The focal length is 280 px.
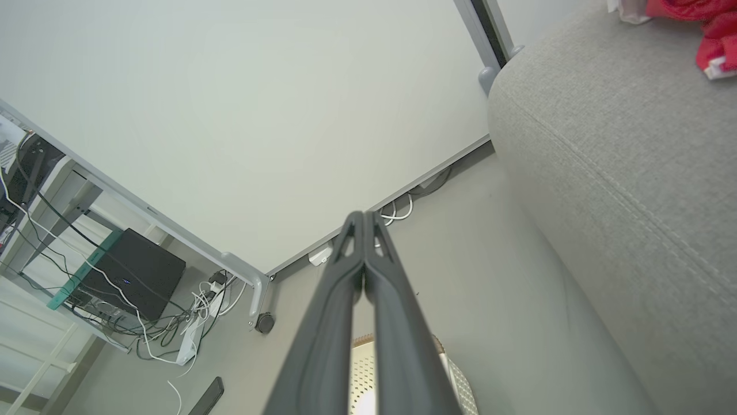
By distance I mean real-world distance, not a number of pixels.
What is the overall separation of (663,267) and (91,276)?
2194 mm

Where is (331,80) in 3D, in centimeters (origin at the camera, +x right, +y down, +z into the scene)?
(-7.8, -28.9, 64.8)

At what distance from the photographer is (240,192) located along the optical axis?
0.81 meters

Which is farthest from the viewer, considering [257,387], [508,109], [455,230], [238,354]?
[238,354]

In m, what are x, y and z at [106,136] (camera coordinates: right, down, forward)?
(-0.663, -0.176, 0.692)

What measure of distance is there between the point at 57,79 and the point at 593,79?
1004 millimetres

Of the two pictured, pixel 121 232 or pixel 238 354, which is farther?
pixel 121 232

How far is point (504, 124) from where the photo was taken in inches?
14.63

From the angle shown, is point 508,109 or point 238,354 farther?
point 238,354

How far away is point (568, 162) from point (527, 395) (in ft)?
1.23

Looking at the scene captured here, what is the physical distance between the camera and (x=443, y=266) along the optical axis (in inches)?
26.36

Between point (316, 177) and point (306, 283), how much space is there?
402 millimetres

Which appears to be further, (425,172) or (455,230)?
(425,172)

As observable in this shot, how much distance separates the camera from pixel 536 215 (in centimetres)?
38.5

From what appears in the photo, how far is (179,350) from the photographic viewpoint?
3.898ft

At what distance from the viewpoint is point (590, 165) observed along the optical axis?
0.733ft

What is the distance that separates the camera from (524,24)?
599mm

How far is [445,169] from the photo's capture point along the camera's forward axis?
2.844ft

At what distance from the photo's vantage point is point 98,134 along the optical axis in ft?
2.25

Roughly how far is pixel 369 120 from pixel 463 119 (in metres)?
0.24

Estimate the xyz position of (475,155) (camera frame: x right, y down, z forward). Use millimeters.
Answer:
(338, -154, 854)

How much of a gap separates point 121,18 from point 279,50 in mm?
324

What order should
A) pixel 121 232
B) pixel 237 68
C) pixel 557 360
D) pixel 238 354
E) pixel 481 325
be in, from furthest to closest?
pixel 121 232 → pixel 238 354 → pixel 237 68 → pixel 481 325 → pixel 557 360
